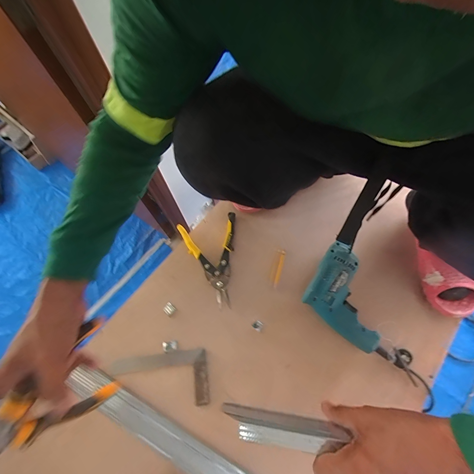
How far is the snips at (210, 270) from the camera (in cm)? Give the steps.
Edge pixels: (177, 224), (228, 306)
Actual size ≈ 23.2 cm
Size in pixels = √((228 − 177)² + (306 − 224)²) = 97 px
Focal length ≈ 250 px
Depth = focal length × actual size ÷ size in pixels = 250 × 23.2 ÷ 97 = 59.8 cm
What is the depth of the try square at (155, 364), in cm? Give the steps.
Edge pixels: (106, 370), (207, 365)
Actual size ≈ 20.5 cm
Size in pixels = √((207 − 106)² + (370 − 365)²) = 101 px
Depth = focal length × actual size ÷ size in pixels = 250 × 20.5 ÷ 101 = 50.7 cm
